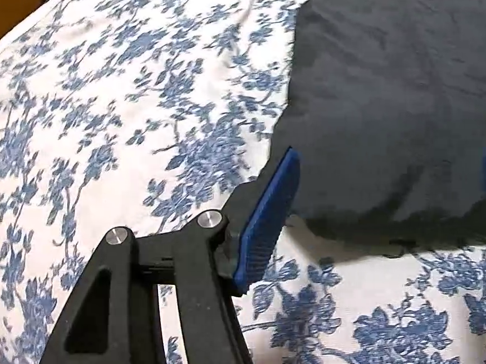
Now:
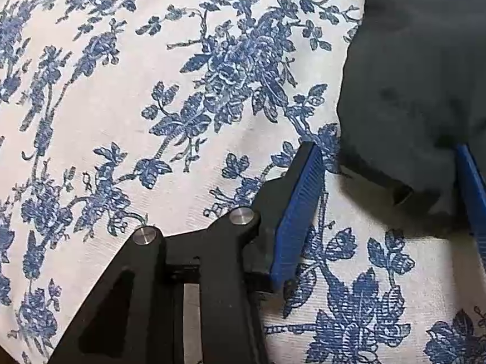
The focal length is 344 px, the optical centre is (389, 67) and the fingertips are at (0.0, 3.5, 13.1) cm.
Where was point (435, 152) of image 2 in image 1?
[334, 203]
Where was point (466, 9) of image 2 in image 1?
[357, 92]
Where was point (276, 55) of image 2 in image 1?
[231, 150]
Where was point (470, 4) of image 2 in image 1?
[361, 86]
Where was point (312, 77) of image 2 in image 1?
[260, 162]
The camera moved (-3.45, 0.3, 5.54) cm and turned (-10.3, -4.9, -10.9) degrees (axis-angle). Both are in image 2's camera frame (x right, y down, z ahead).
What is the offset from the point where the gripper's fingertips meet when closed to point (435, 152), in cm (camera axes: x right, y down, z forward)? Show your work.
In image 1: (334, 203)
Lens distortion: too large to triangulate
Depth by eye ≈ 11.0 cm
Right of the camera = (x - centre x) × depth / focal length = (435 - 389) × 11.0 / 344 = 1.5 cm
Down from the camera = (y - centre y) × depth / focal length = (152 - 67) × 11.0 / 344 = 2.7 cm
From the fingertips = (right, down, depth) - fingertips = (1.5, 2.7, 11.0) - (0.0, 3.5, 13.1) = (1.5, -0.8, -2.1) cm
Is that point where the fingertips would close? maybe
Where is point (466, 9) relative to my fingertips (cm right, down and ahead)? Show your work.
In image 1: (357, 92)
Lens distortion: small
Without the rotation = (357, 92) rotated by (10.3, 4.9, 10.9) degrees = (388, 27)
Parallax in x = 388 - 466 = -78 px
Pixels from centre = 388 - 389 = -1 px
Depth = (focal length × move right - pixels from centre × move ahead) / parallax = (344 × (-3.45) - (-1) × 5.54) / (-78) = (-1186.8 - (-5.54)) / (-78) = -1181.26 / (-78) = 15.1 cm
Right of the camera = (x - centre x) × depth / focal length = (466 - 389) × 15.1 / 344 = 3.4 cm
Down from the camera = (y - centre y) × depth / focal length = (9 - 67) × 15.1 / 344 = -2.5 cm
From the fingertips = (right, down, depth) - fingertips = (3.4, -2.5, 15.1) - (0.0, 3.5, 13.1) = (3.4, -6.0, 2.0) cm
Is that point where the fingertips would close? no
